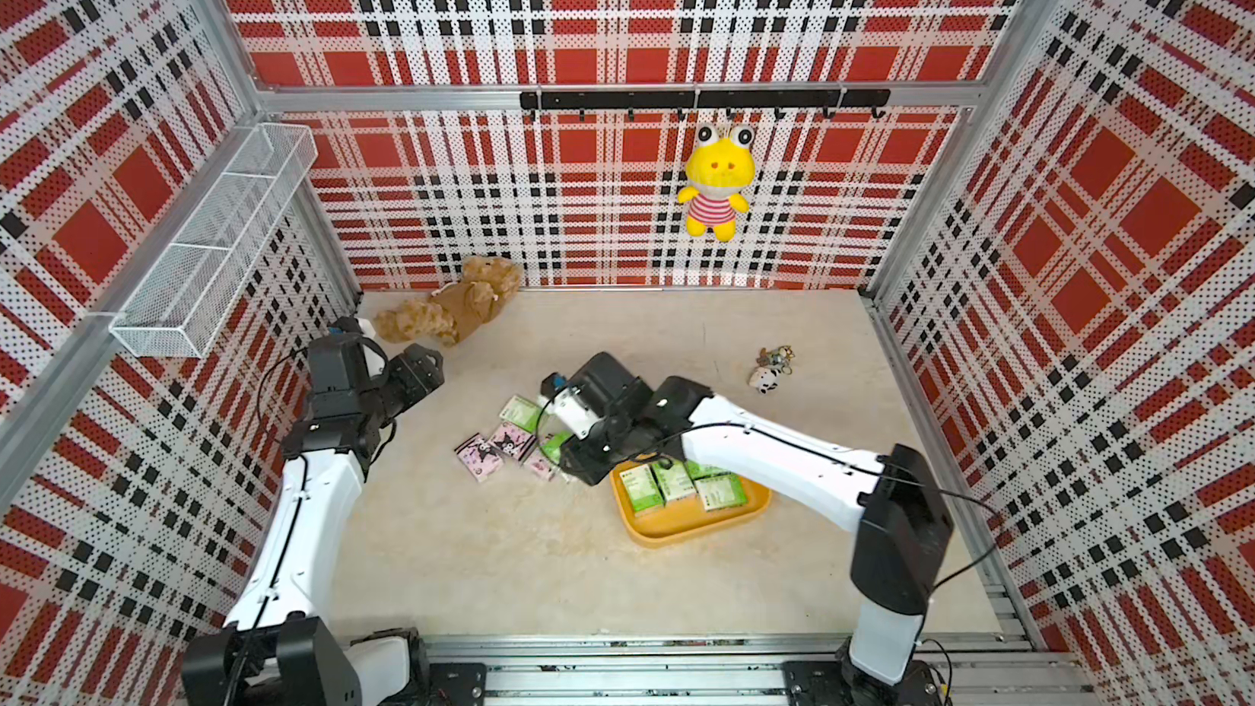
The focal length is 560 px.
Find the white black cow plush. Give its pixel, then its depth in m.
(764, 380), 1.061 m
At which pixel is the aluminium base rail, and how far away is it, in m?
(586, 702), 0.746 m
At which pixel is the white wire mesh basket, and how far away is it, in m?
(174, 311), 0.694 m
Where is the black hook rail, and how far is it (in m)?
(779, 99), 0.905 m
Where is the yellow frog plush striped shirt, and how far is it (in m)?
(722, 165), 0.925 m
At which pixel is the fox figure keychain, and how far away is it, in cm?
(782, 357), 110.3 cm
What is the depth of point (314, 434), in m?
0.570
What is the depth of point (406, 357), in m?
0.732
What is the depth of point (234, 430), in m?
0.883
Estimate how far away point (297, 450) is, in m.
0.550
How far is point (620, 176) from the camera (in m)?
1.068
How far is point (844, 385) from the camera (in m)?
1.089
